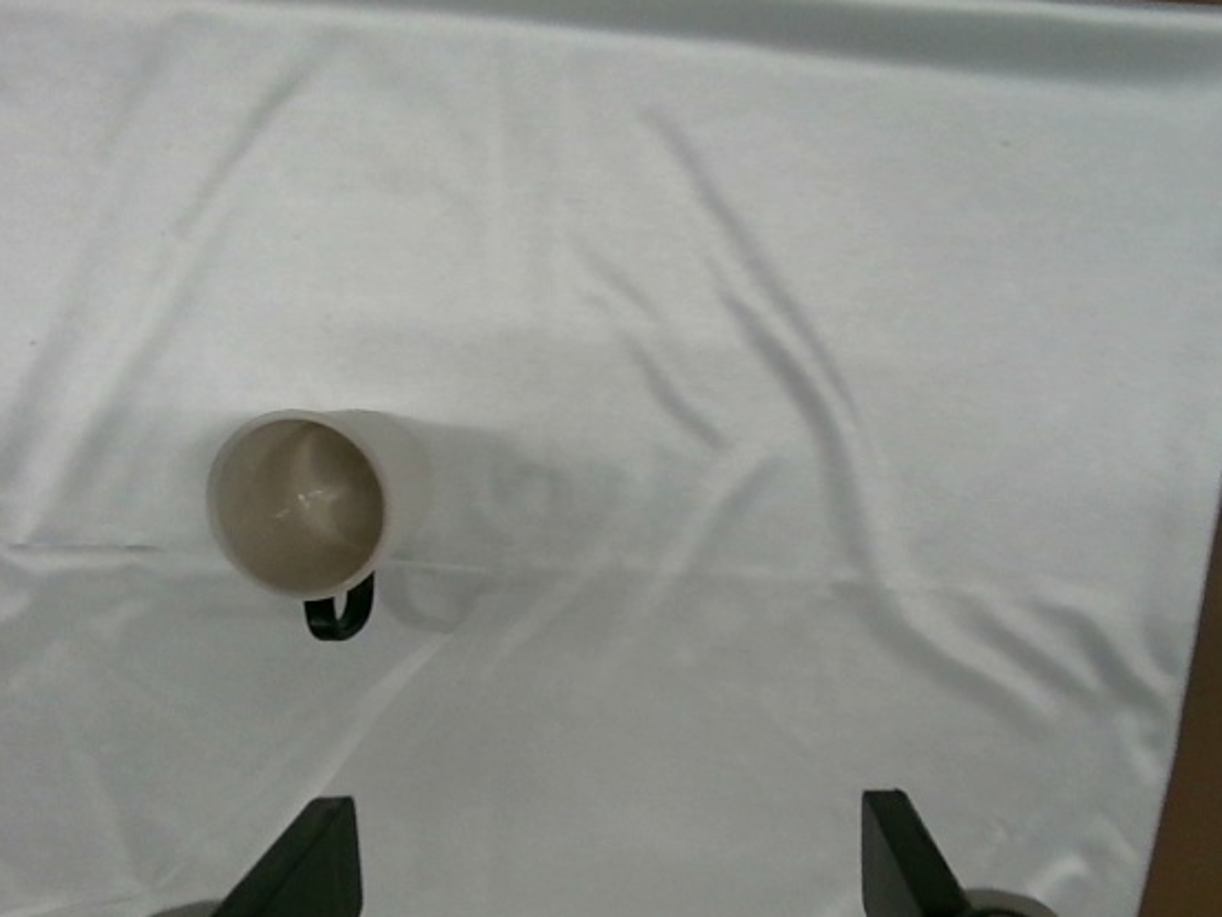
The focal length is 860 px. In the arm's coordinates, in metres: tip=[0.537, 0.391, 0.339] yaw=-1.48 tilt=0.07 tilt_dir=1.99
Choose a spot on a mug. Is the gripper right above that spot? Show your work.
Mug: at (314, 502)
Where the gripper would land: (682, 515)
Error right in the image: about -0.218 m
Error up in the image: about 0.010 m
Image right, in the arm's axes = (cos(yaw), sin(yaw)) = (cos(-1.48), sin(-1.48)) = (0.091, -0.996)
Image up, in the arm's axes = (-sin(yaw), cos(yaw)) = (0.996, 0.091)
Move = error right * image right + error up * image up = -0.218 * (0.091, -0.996) + 0.010 * (0.996, 0.091) = (-0.010, 0.218) m
New position = tip + move = (0.537, 0.391) + (-0.010, 0.218) = (0.527, 0.609) m
Length of the move = sqrt((-0.010)^2 + 0.218^2) = 0.218 m
Lined up (within 0.02 m)? 0.218 >= 0.02, so no
